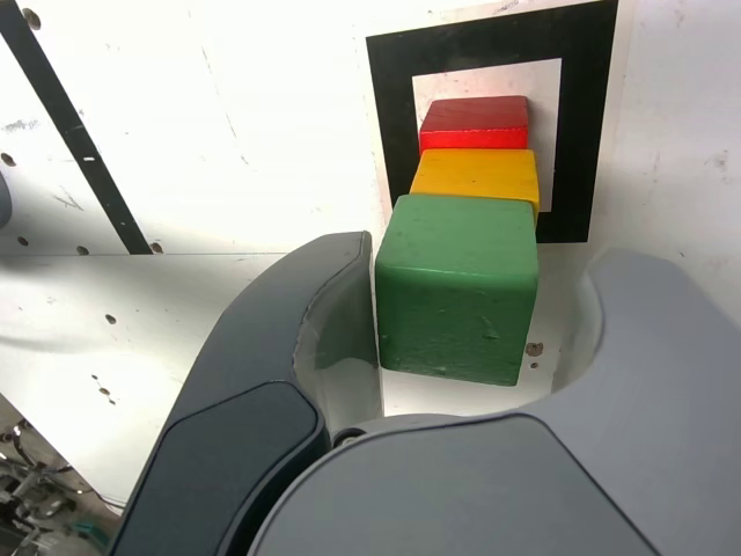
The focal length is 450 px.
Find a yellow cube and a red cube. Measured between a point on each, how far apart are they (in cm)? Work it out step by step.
Yellow cube: at (475, 176), depth ≈ 15.0 cm
Red cube: at (475, 122), depth ≈ 17.4 cm
Gap in the image plane ≈ 2.7 cm
Depth gap = 17.4 - 15.0 = 2.4 cm
Straight-line distance = √(gap in the image plane² + depth gap²) = √(2.7² + 2.4²) = 3.6 cm
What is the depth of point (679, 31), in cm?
16.8
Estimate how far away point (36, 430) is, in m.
0.534
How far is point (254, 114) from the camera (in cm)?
22.7
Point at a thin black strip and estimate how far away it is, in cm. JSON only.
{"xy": [68, 129], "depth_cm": 25.8}
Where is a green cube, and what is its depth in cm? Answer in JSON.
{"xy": [456, 290], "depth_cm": 10.6}
